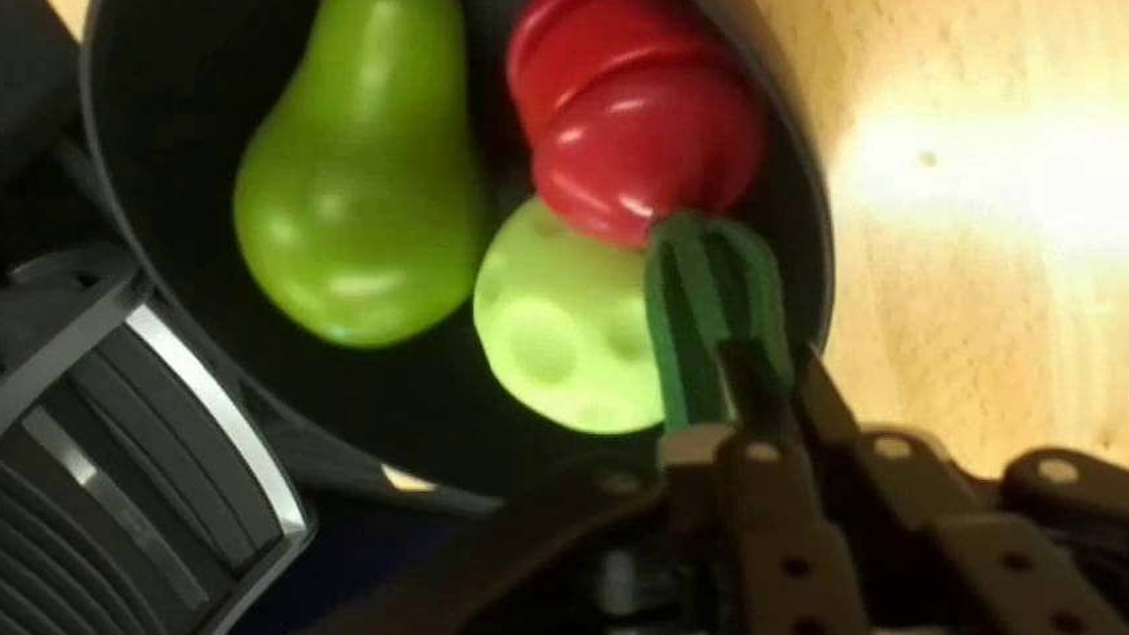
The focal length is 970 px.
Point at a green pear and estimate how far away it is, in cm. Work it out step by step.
Pixel: (362, 195)
Edge pixels: (240, 168), (471, 134)
Size in pixels = √((471 - 240)² + (168 - 134)²) = 233 px
Actual size ≈ 5.4 cm
Distance from the camera = focal length · actual size / size in pixels = 970 · 5.4 / 233 = 22.5 cm
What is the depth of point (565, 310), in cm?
21.6
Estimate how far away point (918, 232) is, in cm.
25.1
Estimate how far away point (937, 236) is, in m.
0.250
